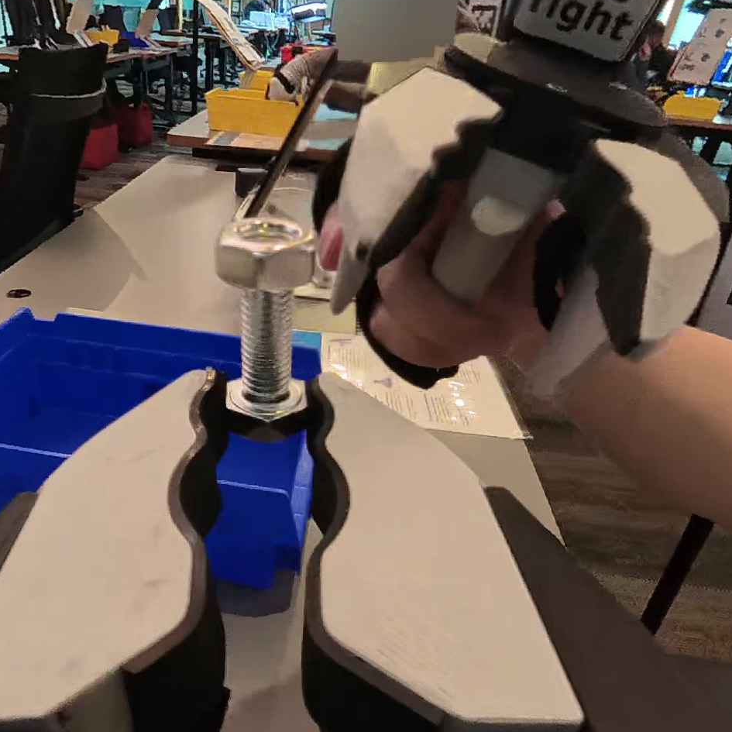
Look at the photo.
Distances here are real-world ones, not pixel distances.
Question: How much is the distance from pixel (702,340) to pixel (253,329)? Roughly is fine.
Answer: Looks like 0.31 meters.

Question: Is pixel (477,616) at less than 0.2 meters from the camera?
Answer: Yes.

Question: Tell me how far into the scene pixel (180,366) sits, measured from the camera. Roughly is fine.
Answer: Depth: 0.56 meters.

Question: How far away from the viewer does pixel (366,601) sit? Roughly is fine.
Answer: Maybe 0.07 meters.

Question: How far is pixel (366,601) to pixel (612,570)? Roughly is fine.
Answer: Roughly 1.68 meters in a straight line.

